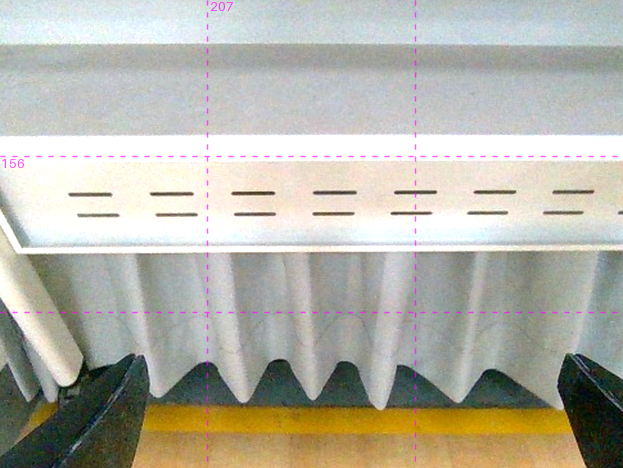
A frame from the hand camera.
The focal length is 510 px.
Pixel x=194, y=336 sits 78.2 centimeters from the camera.
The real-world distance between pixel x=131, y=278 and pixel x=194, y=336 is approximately 15.9 centimeters.
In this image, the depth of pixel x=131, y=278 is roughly 67.1 centimeters.
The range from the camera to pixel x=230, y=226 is 56.1 centimeters.
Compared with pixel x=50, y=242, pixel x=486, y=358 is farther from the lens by 24.0 centimeters.
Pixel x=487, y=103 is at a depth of 41.6 centimeters.
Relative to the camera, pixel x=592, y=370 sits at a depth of 9.0 centimeters.
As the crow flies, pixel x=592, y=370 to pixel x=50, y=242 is 57.9 centimeters.
